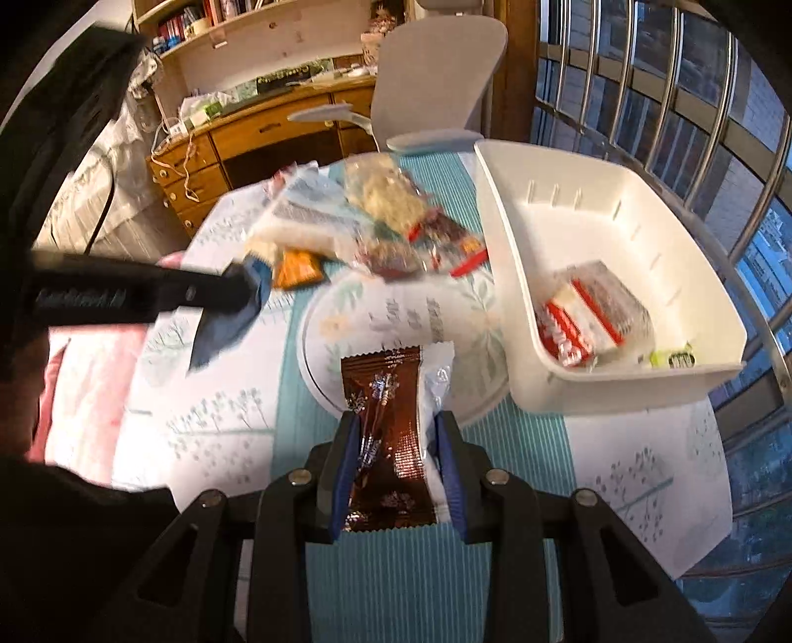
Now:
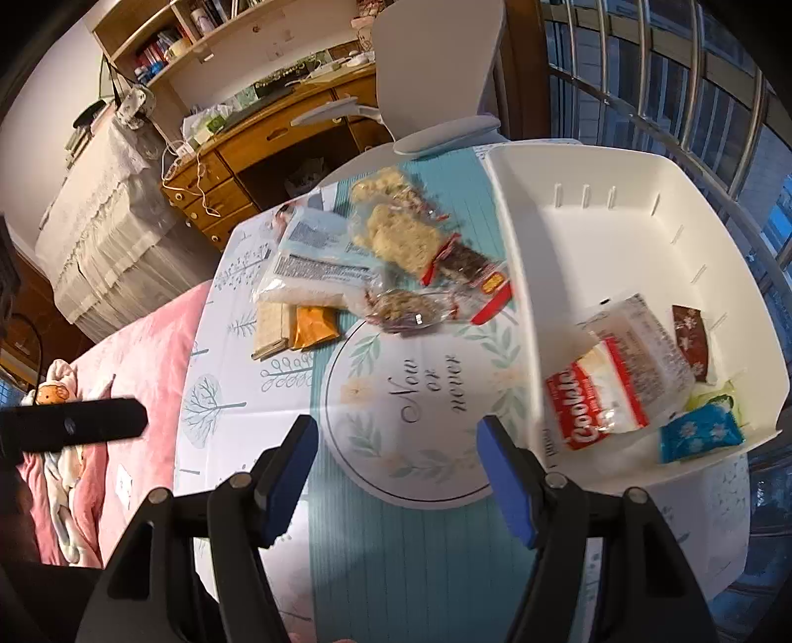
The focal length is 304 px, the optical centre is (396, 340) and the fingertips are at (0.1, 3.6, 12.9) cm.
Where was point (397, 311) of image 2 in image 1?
[386, 252]
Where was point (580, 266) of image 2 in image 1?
[548, 245]
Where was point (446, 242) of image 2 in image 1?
[431, 211]
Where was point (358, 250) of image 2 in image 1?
[351, 207]
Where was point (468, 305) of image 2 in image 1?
[449, 260]
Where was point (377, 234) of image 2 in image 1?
[371, 194]
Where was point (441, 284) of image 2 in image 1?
[425, 243]
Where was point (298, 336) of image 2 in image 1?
[283, 276]
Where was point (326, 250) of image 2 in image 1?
[321, 204]
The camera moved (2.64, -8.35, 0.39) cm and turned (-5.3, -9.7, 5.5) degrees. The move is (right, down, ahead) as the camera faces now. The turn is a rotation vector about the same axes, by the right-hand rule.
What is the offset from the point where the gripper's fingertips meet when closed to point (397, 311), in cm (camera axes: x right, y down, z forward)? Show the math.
In image 1: (386, 252)
Lens distortion: small
With the camera's turn undone = (386, 252) rotated by (5.3, 9.7, -5.5) degrees = (428, 219)
Parallax in y = 219 - 311 = -92 px
Pixels from centre = 219 - 340 = -121 px
Depth = (focal length * move down - pixels from centre * move ahead) / parallax = (304 * (-8.35) - (-121) * 0.39) / (-92) = (-2538.4 - (-47.19)) / (-92) = -2491.21 / (-92) = 27.1 cm
Right of the camera = (x - centre x) * depth / focal length = (397 - 396) * 27.1 / 304 = 0.1 cm
Down from the camera = (y - centre y) * depth / focal length = (311 - 340) * 27.1 / 304 = -2.6 cm
Offset = (right, down, depth) - fingertips = (0.1, -2.6, 27.1) - (0.1, 3.6, 12.9) = (0.0, -6.2, 14.2) cm
If I closed now, would that point be between the fingertips? no
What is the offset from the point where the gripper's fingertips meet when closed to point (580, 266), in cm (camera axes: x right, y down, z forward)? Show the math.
In image 1: (548, 245)
Lens distortion: too large to triangulate
Depth: about 26.7 cm
Right of the camera: about 19.1 cm
Down from the camera: about -7.6 cm
Offset = (right, down, depth) - fingertips = (19.1, -7.6, 26.7) - (0.1, 3.6, 12.9) = (19.0, -11.2, 13.8) cm
If I closed now, would that point be between the fingertips? no
